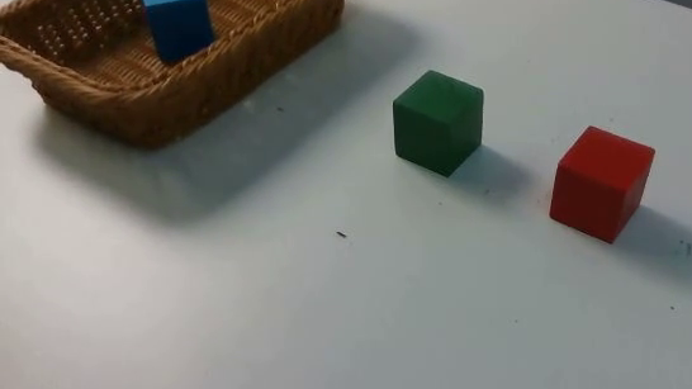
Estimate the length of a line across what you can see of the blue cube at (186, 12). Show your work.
Physical size ≈ 5.1 cm
Edge pixels: (148, 22), (208, 7)
Size in pixels = √((208 - 148)² + (22 - 7)²) = 62 px
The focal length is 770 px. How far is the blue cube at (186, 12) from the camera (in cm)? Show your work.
Distance = focal length × physical size / size in pixels = 770 × 5.1 / 62 = 63.3 cm
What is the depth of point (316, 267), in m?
0.528
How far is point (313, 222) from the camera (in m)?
0.557
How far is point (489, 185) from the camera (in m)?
0.579
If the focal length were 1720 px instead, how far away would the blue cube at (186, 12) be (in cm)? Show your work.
Distance = focal length × physical size / size in pixels = 1720 × 5.1 / 62 = 141.5 cm
